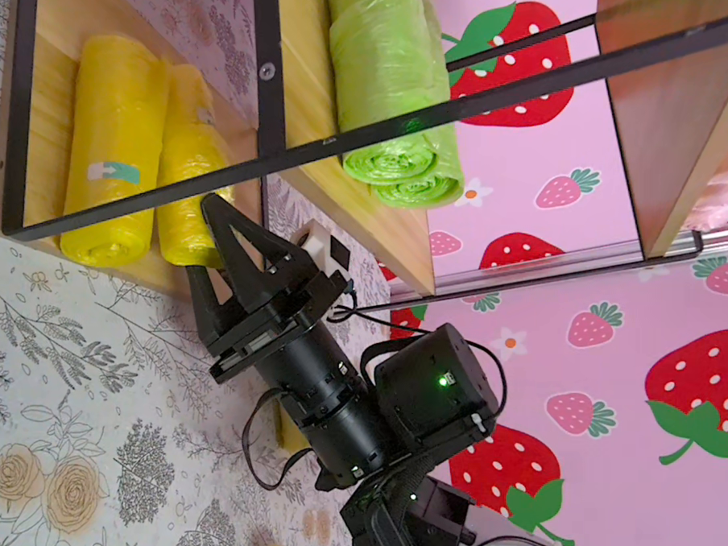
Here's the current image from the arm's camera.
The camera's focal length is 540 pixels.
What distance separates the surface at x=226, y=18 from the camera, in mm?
554
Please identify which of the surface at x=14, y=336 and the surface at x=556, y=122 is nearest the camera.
surface at x=14, y=336
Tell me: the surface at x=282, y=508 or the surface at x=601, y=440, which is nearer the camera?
surface at x=282, y=508
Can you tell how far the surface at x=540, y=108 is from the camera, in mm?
760
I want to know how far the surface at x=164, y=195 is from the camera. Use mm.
232
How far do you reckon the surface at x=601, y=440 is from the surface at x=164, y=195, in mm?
778
